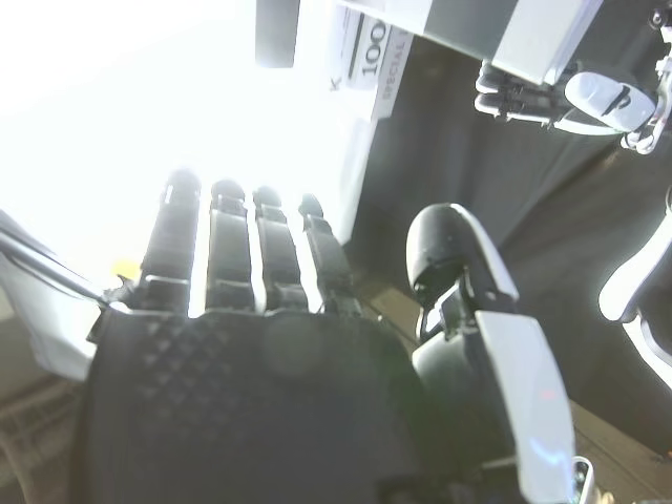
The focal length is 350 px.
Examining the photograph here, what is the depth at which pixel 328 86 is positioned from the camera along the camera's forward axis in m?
0.314

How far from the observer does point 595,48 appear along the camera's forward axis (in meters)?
0.793

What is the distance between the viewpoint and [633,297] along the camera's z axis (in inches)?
23.03

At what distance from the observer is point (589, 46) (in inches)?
31.45

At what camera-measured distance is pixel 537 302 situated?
117.4cm
